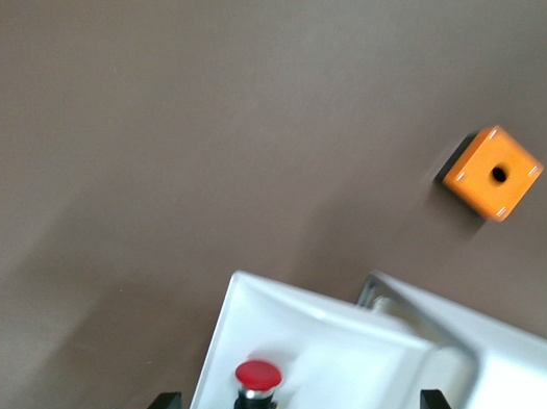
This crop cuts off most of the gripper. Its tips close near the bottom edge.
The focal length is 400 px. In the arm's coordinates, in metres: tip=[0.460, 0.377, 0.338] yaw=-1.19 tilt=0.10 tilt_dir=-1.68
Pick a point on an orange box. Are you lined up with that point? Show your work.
Orange box: pixel (490, 171)
Going straight down, the gripper lands at: (290, 255)
Offset right in the image ≈ 0.222 m
Offset up in the image ≈ 0.099 m
Image right, in the arm's axes = (cos(yaw), sin(yaw)) = (cos(-1.19), sin(-1.19)) = (0.372, -0.928)
Image up, in the arm's axes = (-sin(yaw), cos(yaw)) = (0.928, 0.372)
Move = offset right × image right + offset up × image up = 0.222 × (0.372, -0.928) + 0.099 × (0.928, 0.372) = (0.174, -0.169) m
Target = tip + move = (0.460, 0.377) + (0.174, -0.169) = (0.634, 0.208) m
Distance to move = √(0.174² + (-0.169)²) = 0.243 m
Lined up (within 0.02 m)? 0.243 ≥ 0.02, so no
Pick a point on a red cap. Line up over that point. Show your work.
Red cap: pixel (258, 375)
Going straight down, the gripper lands at: (290, 255)
Offset right in the image ≈ -0.031 m
Offset up in the image ≈ -0.077 m
Image right, in the arm's axes = (cos(yaw), sin(yaw)) = (cos(-1.19), sin(-1.19)) = (0.372, -0.928)
Image up, in the arm's axes = (-sin(yaw), cos(yaw)) = (0.928, 0.372)
Move = offset right × image right + offset up × image up = -0.031 × (0.372, -0.928) + (-0.077) × (0.928, 0.372) = (-0.083, 0.000) m
Target = tip + move = (0.460, 0.377) + (-0.083, 0.000) = (0.377, 0.377) m
Distance to move = √((-0.083)² + 0.000²) = 0.083 m
Lined up to begin with (within 0.02 m)? 0.083 ≥ 0.02, so no
